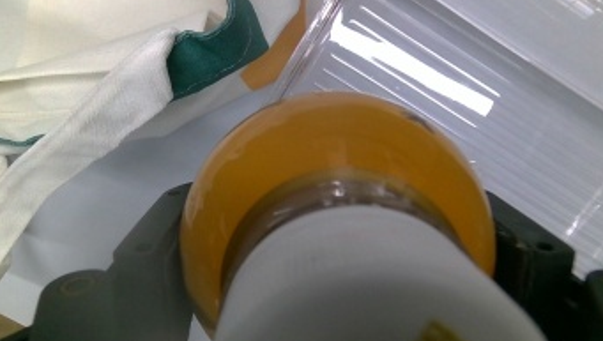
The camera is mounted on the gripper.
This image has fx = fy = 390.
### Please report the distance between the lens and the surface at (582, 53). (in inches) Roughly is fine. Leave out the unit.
10

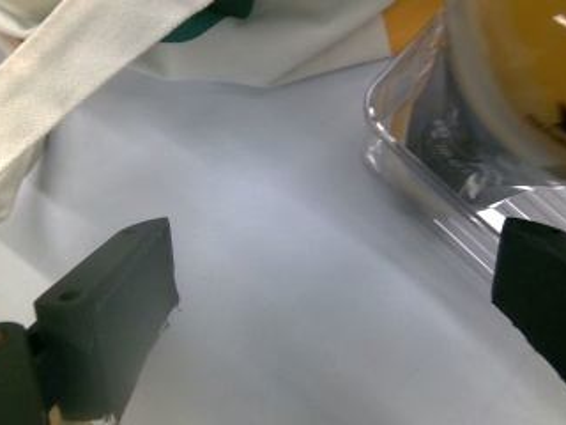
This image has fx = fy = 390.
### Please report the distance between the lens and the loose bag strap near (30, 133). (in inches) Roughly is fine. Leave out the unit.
5

